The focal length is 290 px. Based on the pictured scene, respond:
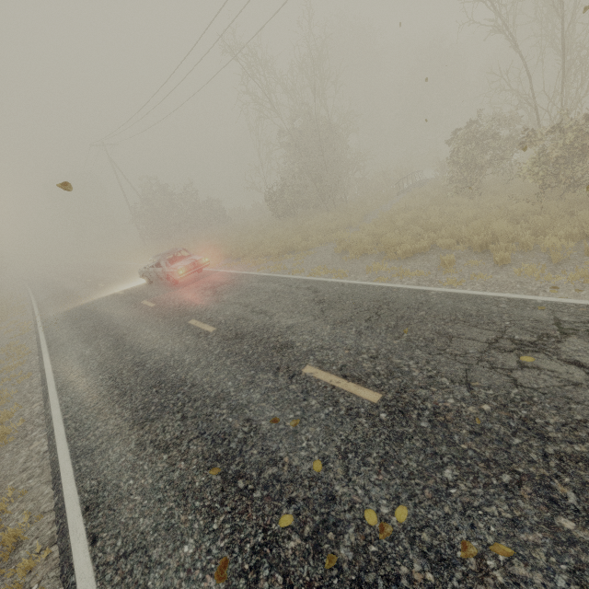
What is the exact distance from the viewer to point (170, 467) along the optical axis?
4125 mm

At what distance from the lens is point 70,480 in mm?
4516

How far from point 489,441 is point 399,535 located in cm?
138

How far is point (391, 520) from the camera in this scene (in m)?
2.76

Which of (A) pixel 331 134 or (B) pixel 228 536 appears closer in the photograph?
(B) pixel 228 536

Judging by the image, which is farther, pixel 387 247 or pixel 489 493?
pixel 387 247

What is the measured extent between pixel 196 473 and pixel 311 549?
1.86m

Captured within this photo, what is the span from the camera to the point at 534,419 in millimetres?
3248

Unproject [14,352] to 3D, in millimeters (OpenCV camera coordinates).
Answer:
(-11426, 2345, 12008)

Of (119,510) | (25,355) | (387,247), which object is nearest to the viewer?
(119,510)

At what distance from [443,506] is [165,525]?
3.03 metres

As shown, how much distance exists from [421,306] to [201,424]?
4.73m

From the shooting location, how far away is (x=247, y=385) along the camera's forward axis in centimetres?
525

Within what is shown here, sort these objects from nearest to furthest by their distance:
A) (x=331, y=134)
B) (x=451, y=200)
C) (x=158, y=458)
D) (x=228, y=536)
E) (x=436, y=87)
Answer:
(x=228, y=536), (x=158, y=458), (x=451, y=200), (x=331, y=134), (x=436, y=87)

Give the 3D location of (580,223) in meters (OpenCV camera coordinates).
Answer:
(7.57, -1.89, 7.80)

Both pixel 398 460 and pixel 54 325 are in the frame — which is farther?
pixel 54 325

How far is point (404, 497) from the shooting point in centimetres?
291

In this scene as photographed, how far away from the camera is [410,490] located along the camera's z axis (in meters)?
2.95

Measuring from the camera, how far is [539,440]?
3027mm

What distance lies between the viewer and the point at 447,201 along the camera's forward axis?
14.0 meters
